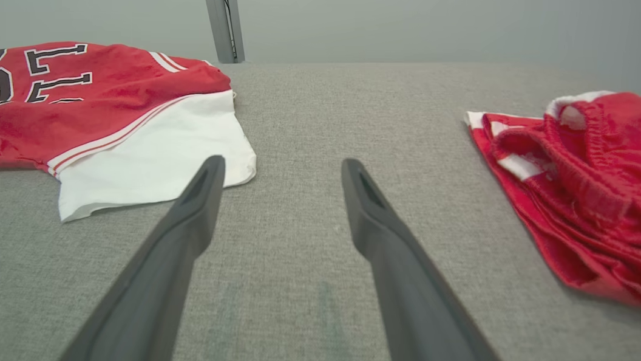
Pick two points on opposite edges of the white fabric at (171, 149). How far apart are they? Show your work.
Actual size ~ 13.5 cm
Edge pixels: (58, 175), (243, 133)
Size in pixels = sqrt((243 - 58)**2 + (175 - 133)**2) = 190 px
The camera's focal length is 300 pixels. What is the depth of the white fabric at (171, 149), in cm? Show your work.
Depth = focal length * actual size / size in pixels = 300 * 13.5 / 190 = 21.3 cm
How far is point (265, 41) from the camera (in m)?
0.65
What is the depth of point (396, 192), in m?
0.19
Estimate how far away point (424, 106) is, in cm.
27.6
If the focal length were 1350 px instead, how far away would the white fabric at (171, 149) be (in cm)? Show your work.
Depth = focal length * actual size / size in pixels = 1350 * 13.5 / 190 = 95.9 cm
